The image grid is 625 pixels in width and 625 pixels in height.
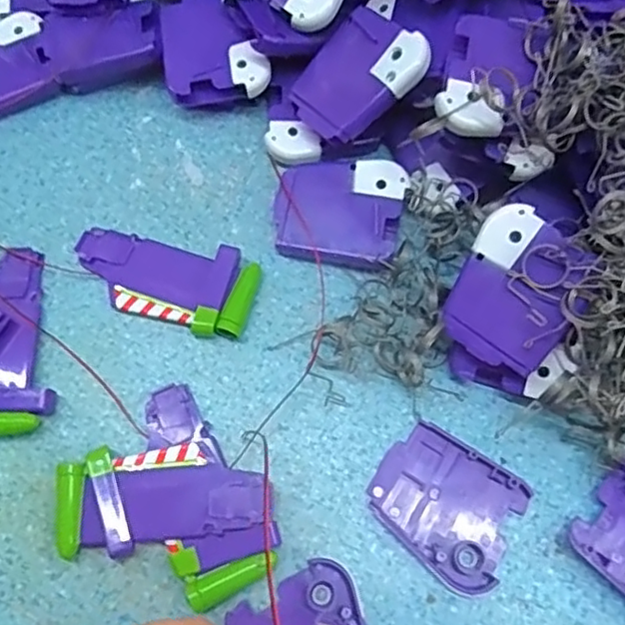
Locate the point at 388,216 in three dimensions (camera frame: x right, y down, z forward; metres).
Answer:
(0.036, -0.046, 0.305)

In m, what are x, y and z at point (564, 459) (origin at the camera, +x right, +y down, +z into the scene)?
(0.111, 0.065, 0.283)

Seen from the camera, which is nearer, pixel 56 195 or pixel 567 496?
pixel 567 496

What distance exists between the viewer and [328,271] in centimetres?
31.3

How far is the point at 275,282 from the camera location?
311 millimetres

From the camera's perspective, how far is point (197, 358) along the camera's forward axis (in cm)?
29.8

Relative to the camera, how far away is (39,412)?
282 millimetres

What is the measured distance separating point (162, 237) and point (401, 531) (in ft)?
0.587

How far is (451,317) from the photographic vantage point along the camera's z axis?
0.910ft

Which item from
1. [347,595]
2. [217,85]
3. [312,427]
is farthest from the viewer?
[217,85]

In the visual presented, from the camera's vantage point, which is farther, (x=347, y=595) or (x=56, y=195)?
(x=56, y=195)

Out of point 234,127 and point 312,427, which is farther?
point 234,127

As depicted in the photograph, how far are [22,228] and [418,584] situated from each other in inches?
9.89

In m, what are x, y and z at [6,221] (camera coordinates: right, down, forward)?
(-0.154, -0.046, 0.320)

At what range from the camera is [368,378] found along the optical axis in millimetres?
295

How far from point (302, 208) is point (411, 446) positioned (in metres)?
0.123

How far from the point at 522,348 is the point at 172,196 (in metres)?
0.186

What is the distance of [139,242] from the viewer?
0.313m

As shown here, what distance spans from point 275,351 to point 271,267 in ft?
0.142

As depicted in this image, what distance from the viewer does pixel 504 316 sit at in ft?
0.885

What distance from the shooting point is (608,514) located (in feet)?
0.882

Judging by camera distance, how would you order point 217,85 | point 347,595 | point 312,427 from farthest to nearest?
point 217,85 > point 312,427 > point 347,595

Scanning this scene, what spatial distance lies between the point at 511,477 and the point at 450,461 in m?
0.026
